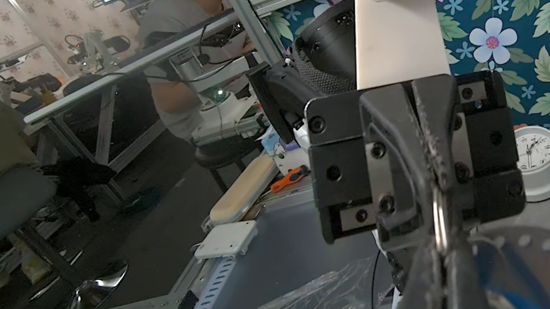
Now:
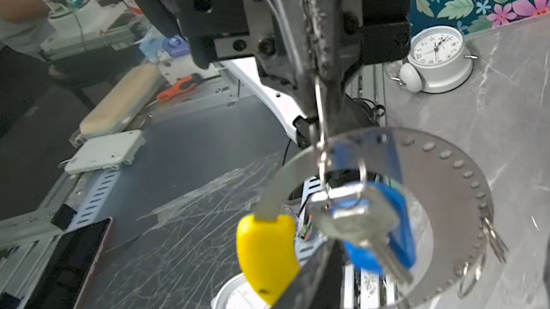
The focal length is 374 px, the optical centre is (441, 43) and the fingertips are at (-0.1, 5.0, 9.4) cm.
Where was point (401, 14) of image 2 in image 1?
[509, 163]
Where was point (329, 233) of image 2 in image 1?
out of view
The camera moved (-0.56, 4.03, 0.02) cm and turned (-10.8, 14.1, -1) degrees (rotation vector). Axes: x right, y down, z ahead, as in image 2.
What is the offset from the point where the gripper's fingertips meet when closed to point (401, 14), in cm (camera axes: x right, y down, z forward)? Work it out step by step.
Match in image 1: (509, 163)
Lens distortion: small, but non-square pixels can throw off triangulation
Depth by eye ≈ 18.8 cm
Right of the camera = (x − centre x) × depth ÷ focal length = (401 − 441) × 18.8 ÷ 374 = -2.0 cm
Down from the camera = (y − centre y) × depth ÷ focal length = (14 − 43) × 18.8 ÷ 374 = -1.5 cm
Offset = (right, down, depth) − fingertips = (-2.0, -1.5, 18.8) − (-0.1, 5.0, 9.4) = (-1.9, -6.5, 9.4) cm
Would the fingertips close on that exact spot? no
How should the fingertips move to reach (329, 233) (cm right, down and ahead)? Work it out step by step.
Match in image 1: out of view, so can't triangulate
Depth by eye ≈ 9.8 cm
Right of the camera ≈ -3.0 cm
Down from the camera ≈ 4.7 cm
Offset = (right, down, depth) − fingertips = (-3.0, 4.7, 9.8) − (-0.1, 5.0, 9.4) = (-2.9, -0.3, 0.4) cm
Would the fingertips close on that exact spot? maybe
